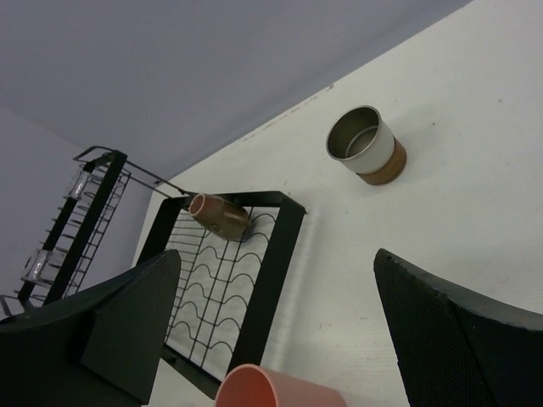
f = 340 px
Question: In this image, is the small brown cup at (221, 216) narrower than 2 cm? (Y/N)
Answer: N

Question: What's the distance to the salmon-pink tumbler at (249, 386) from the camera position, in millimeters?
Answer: 338

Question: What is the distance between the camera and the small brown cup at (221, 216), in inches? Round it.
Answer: 22

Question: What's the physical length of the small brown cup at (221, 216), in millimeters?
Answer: 101

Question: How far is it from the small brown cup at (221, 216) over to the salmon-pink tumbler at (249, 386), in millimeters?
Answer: 275

